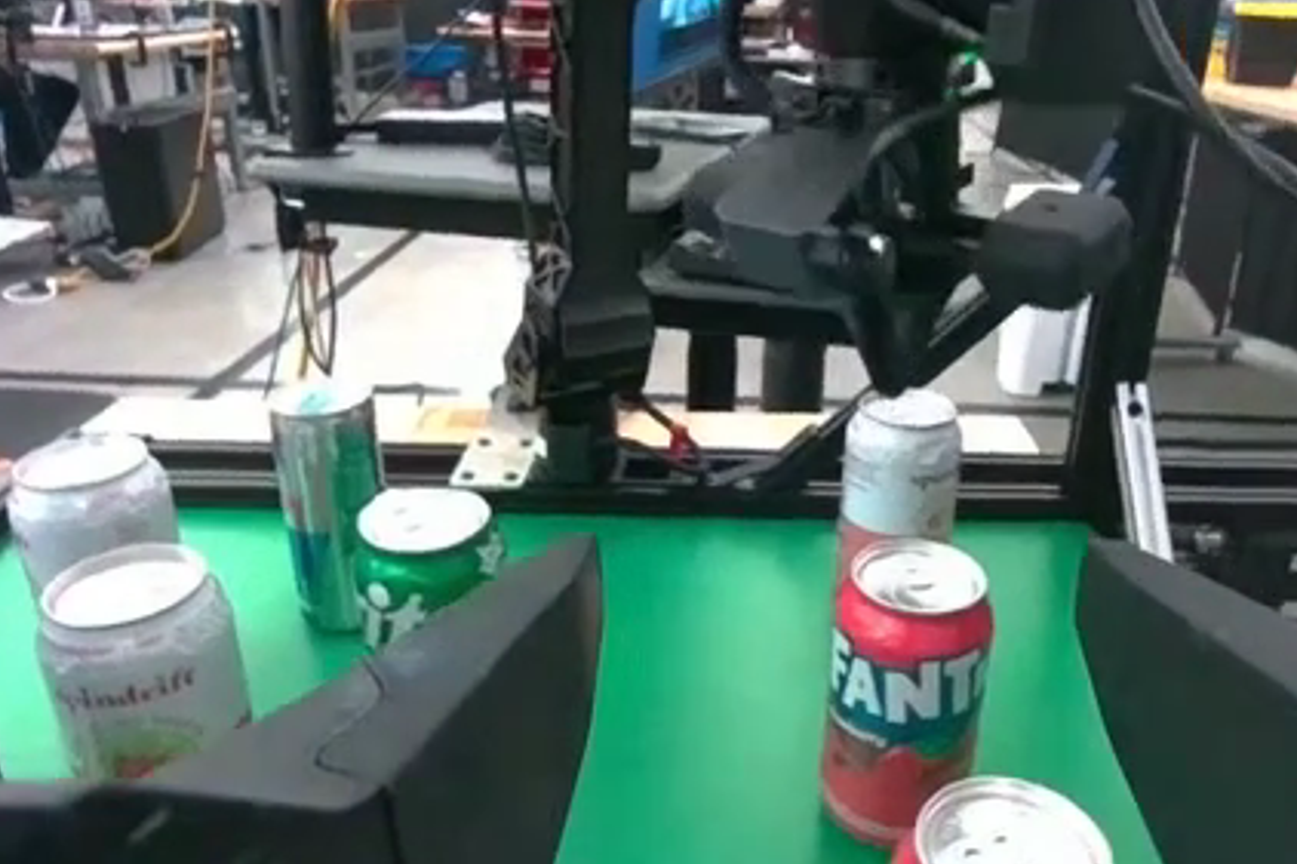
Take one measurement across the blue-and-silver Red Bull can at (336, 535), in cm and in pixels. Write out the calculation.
Physical size ≈ 13.8 cm
Opposite edges: (318, 383), (348, 628)
Size in the image = √((348 - 318)² + (628 - 383)²) = 247 px
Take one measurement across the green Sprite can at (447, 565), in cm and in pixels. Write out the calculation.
Physical size ≈ 5.6 cm
Opposite edges: (362, 569), (500, 564)
Size in the image = √((500 - 362)² + (569 - 564)²) = 138 px
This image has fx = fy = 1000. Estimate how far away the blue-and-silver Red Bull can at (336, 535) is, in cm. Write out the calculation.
Distance = focal length × physical size / size in the image = 1000 × 13.8 / 247 = 55.9 cm
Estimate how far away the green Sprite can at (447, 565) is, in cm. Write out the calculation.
Distance = focal length × physical size / size in the image = 1000 × 5.6 / 138 = 40.6 cm
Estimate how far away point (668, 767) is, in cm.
46.9
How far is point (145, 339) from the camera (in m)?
3.137
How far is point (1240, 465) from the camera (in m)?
0.753
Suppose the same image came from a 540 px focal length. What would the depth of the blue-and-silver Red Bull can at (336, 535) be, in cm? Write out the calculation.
Distance = focal length × physical size / size in the image = 540 × 13.8 / 247 = 30.2 cm
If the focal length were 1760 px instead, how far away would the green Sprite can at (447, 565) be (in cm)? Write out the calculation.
Distance = focal length × physical size / size in the image = 1760 × 5.6 / 138 = 71.4 cm
